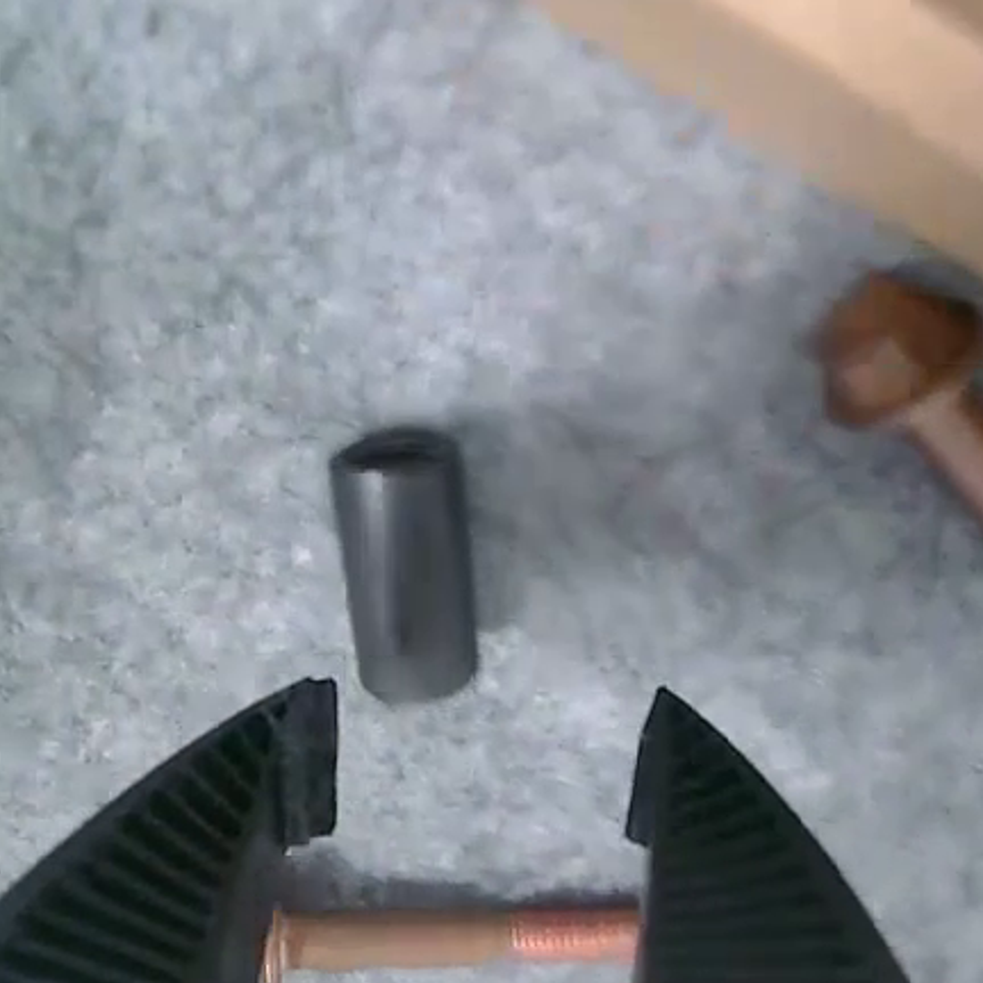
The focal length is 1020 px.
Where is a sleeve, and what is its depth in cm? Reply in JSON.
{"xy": [406, 567], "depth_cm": 13.4}
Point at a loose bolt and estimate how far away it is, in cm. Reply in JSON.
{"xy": [981, 467], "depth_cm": 13.4}
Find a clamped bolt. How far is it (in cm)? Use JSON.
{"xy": [447, 934], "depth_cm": 17.1}
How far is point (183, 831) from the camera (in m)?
0.103
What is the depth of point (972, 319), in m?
0.123
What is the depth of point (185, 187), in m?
0.130
